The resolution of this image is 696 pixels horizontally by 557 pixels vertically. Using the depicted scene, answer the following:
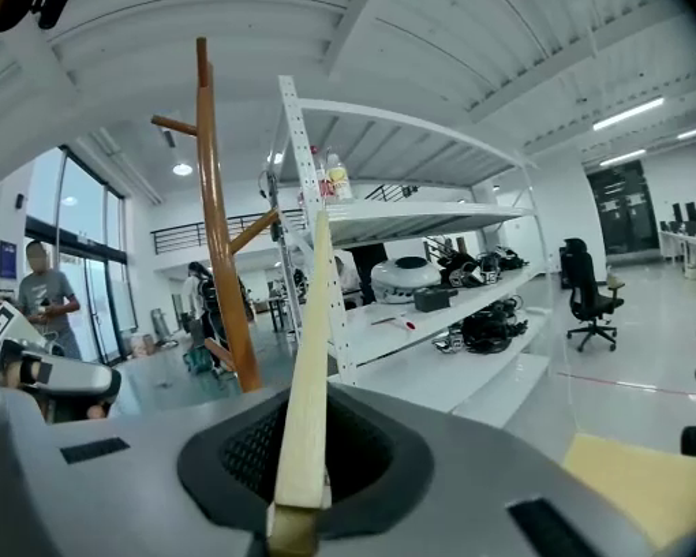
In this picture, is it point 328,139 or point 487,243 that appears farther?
point 487,243

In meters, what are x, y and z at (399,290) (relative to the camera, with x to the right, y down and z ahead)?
(0.272, 0.061, 1.091)

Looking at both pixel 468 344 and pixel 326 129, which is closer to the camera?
pixel 326 129

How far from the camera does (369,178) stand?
130.0cm

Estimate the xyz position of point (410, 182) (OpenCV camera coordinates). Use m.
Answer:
(0.486, -0.725, 1.480)

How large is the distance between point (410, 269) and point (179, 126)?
1.06 m

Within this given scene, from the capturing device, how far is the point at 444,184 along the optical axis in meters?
1.65

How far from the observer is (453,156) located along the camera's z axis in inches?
44.82

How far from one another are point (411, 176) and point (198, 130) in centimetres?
145.0

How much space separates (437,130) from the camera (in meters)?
0.85

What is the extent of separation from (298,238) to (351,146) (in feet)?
1.80

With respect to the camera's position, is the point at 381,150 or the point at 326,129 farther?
the point at 381,150

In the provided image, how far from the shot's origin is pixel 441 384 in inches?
35.12

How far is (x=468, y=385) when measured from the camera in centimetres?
83.9

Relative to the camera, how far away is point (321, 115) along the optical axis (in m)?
0.62

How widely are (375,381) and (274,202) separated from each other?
1.09 metres

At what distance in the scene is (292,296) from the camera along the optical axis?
1.02 m

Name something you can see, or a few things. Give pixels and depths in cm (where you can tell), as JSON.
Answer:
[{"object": "hanger", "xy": [220, 227]}, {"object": "rack", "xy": [212, 197], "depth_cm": 23.0}]
